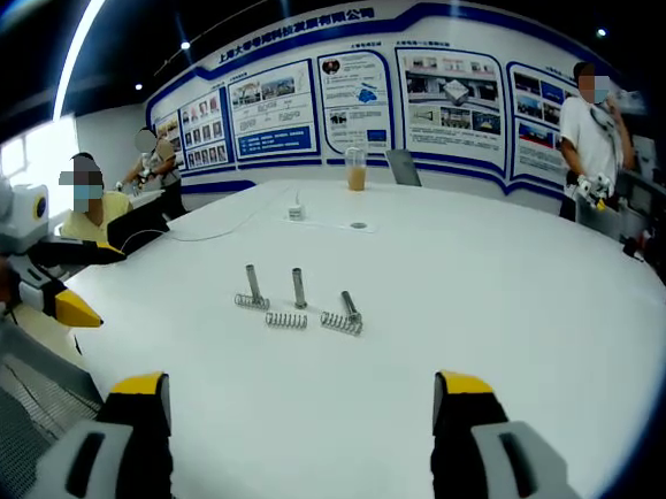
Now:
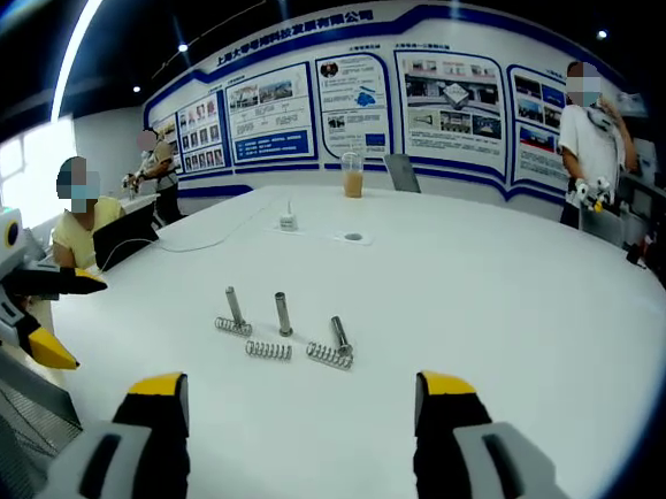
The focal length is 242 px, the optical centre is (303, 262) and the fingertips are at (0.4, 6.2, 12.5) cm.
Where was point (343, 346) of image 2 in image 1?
[353, 314]
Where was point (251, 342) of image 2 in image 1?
[270, 313]
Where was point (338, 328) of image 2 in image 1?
[348, 301]
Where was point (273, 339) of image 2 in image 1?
[289, 311]
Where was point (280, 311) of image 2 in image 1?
[296, 285]
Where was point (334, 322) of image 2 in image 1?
[343, 296]
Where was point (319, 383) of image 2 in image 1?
[332, 349]
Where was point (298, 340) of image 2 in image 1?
[312, 311]
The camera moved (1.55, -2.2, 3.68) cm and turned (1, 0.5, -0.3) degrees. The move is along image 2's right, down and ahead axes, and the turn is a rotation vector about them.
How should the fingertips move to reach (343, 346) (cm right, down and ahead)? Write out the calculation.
Same point in image 1: (353, 314)
Lens distortion: too large to triangulate
Estimated depth: about 24.8 cm
Right of the camera: about 4.3 cm
Down from the camera: about 9.1 cm
From the fingertips = (right, down, depth) - fingertips = (4.3, 9.1, 24.8) - (0.4, 6.2, 12.5) = (3.9, 2.9, 12.3) cm
Between the fingers? no
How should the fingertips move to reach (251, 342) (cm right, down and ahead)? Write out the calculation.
Same point in image 1: (270, 313)
Lens distortion: too large to triangulate
Estimated depth: about 26.7 cm
Right of the camera: about -6.1 cm
Down from the camera: about 9.3 cm
From the fingertips = (right, down, depth) - fingertips = (-6.1, 9.3, 26.7) - (0.4, 6.2, 12.5) = (-6.5, 3.1, 14.2) cm
Between the fingers? no
